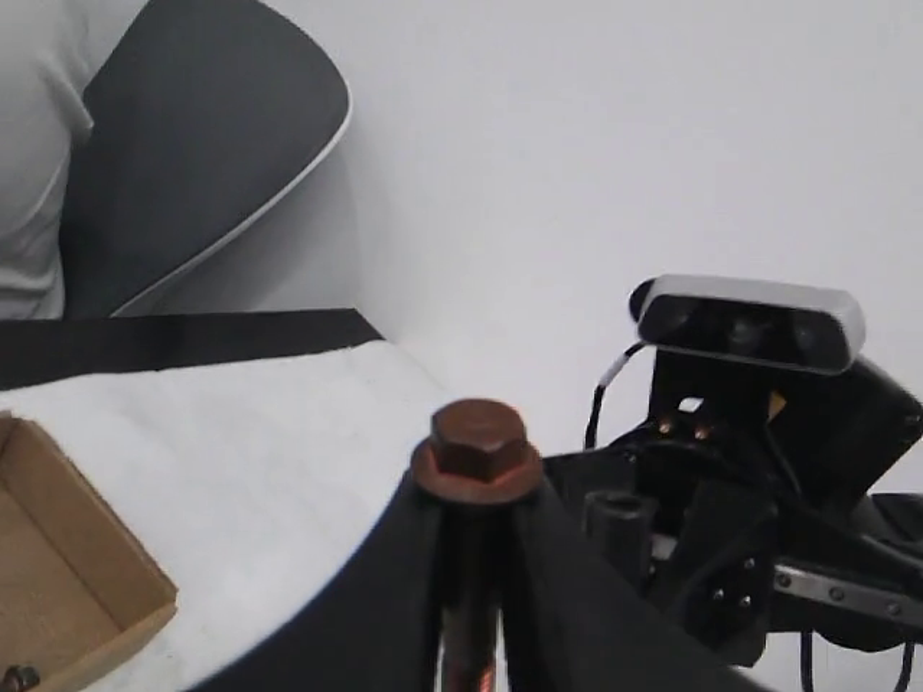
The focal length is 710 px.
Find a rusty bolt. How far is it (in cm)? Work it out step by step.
Pixel: (476, 460)
Endpoints: (414, 451), (535, 451)
Apparent size = 535 − 414 = 121 px
Real size ≈ 1.8 cm
Depth = focal length × real size / apparent size = 710 × 1.8 / 121 = 10.6 cm
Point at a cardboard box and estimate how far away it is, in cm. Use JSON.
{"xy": [84, 597], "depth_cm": 39.5}
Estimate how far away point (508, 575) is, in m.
0.10
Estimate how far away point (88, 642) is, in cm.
37.6
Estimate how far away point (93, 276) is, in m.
0.79
